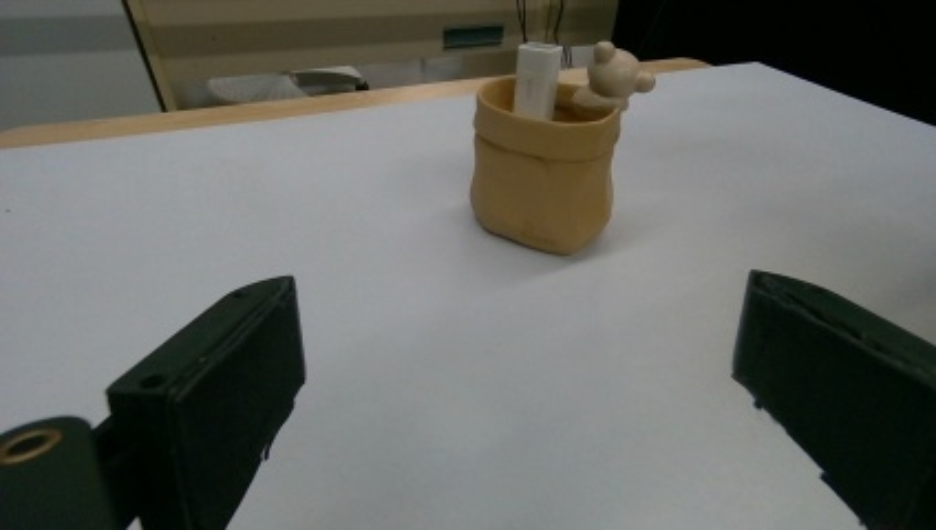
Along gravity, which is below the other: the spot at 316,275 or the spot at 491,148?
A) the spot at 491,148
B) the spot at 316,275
B
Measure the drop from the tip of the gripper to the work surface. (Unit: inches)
4 inches
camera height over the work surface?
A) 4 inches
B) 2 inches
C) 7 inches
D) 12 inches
C
